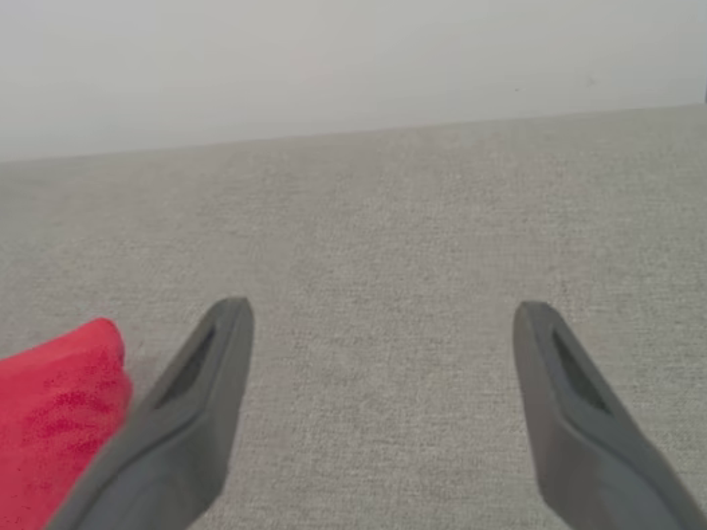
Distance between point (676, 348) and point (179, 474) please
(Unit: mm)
It's about 219 mm.
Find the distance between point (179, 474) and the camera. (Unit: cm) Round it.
Roughly 8 cm from the viewpoint.
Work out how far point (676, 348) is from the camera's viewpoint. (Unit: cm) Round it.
It's about 25 cm away.
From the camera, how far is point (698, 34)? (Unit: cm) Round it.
Depth: 54 cm.
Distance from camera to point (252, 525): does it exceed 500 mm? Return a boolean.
false
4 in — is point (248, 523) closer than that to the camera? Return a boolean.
false
